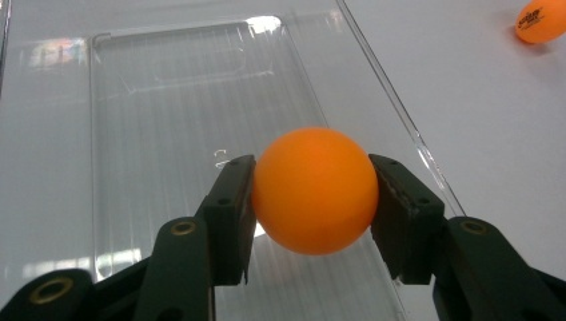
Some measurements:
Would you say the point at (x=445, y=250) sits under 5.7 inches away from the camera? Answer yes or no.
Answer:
yes
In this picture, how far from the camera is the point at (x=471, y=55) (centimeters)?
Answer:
25.7 centimeters
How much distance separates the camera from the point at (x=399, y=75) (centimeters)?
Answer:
23.8 centimeters
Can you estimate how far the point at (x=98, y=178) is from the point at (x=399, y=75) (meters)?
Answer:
0.232 meters
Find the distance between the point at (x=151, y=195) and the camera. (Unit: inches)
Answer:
6.9 inches
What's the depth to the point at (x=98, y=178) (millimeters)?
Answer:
176 millimeters
